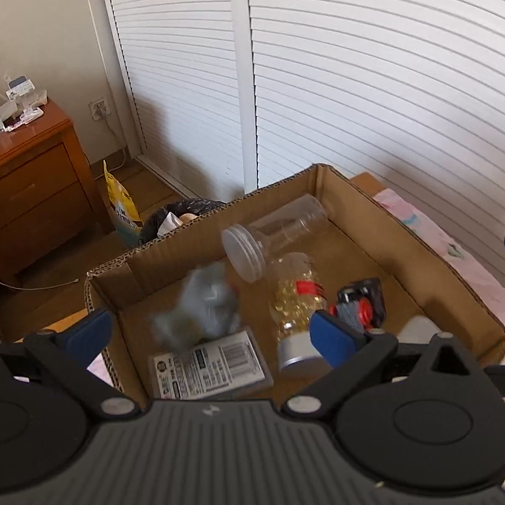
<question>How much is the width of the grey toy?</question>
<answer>4.7 cm</answer>
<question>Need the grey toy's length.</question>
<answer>6.8 cm</answer>
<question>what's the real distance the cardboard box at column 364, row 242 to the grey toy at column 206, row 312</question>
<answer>17.2 cm</answer>
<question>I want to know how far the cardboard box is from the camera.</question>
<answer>28.9 cm</answer>
